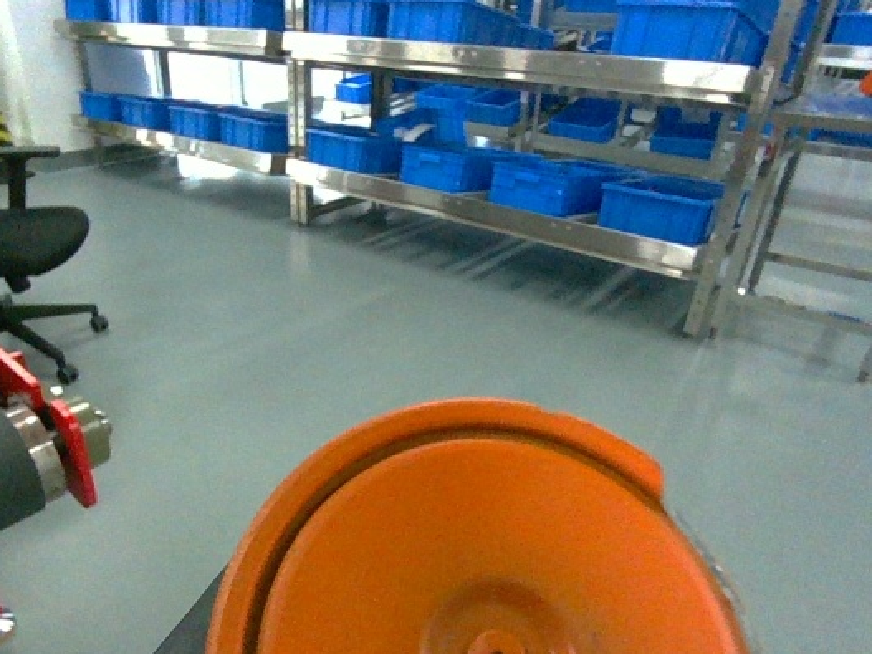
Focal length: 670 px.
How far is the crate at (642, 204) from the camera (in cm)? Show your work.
Physical size ≈ 35.4 cm
Edges: (603, 199), (711, 215)
Apparent size = √((711 − 603)² + (215 − 199)²) = 109 px
Distance from the camera = focal length × physical size / apparent size = 670 × 35.4 / 109 = 217.6 cm
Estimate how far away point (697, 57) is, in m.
2.00
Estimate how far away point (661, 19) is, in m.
2.03
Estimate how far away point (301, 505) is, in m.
0.07
